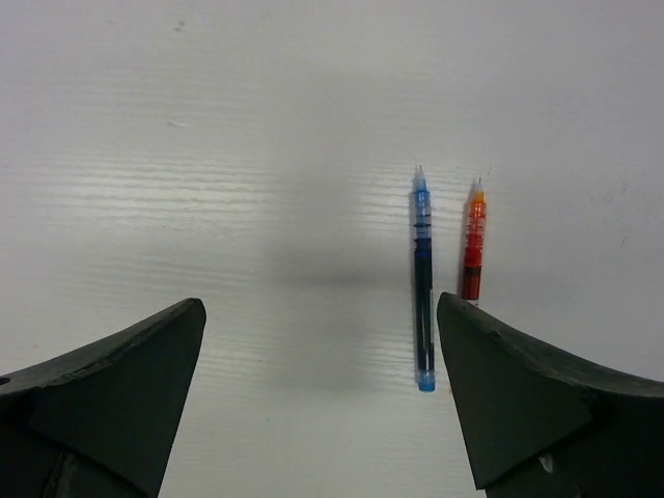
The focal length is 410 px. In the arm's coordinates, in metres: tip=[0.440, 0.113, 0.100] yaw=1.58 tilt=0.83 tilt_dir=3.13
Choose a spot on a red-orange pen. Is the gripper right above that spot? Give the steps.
Red-orange pen: pixel (475, 213)
Spot straight below the gripper: (322, 280)
Offset right in the image: about 0.081 m
Offset up in the image: about 0.034 m
Image right, in the arm's axes = (cos(yaw), sin(yaw)) = (cos(1.58), sin(1.58)) = (-0.009, 1.000)
Image up, in the arm's axes = (-sin(yaw), cos(yaw)) = (-1.000, -0.009)
Move = offset right * image right + offset up * image up = 0.081 * (-0.009, 1.000) + 0.034 * (-1.000, -0.009) = (-0.035, 0.081) m
Target = tip + move = (0.440, 0.113) + (-0.035, 0.081) = (0.405, 0.194) m
Distance to move = sqrt((-0.035)^2 + 0.081^2) = 0.088 m
Lined up (within 0.02 m)? 0.088 >= 0.02, so no
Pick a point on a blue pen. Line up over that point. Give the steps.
Blue pen: pixel (422, 282)
Spot straight below the gripper: (322, 280)
Offset right in the image: about 0.054 m
Offset up in the image: about -0.001 m
Image right, in the arm's axes = (cos(yaw), sin(yaw)) = (cos(1.58), sin(1.58)) = (-0.009, 1.000)
Image up, in the arm's axes = (-sin(yaw), cos(yaw)) = (-1.000, -0.009)
Move = offset right * image right + offset up * image up = 0.054 * (-0.009, 1.000) + (-0.001) * (-1.000, -0.009) = (0.001, 0.054) m
Target = tip + move = (0.440, 0.113) + (0.001, 0.054) = (0.441, 0.167) m
Distance to move = sqrt(0.001^2 + 0.054^2) = 0.054 m
Lined up already (within 0.02 m)? 0.054 >= 0.02, so no
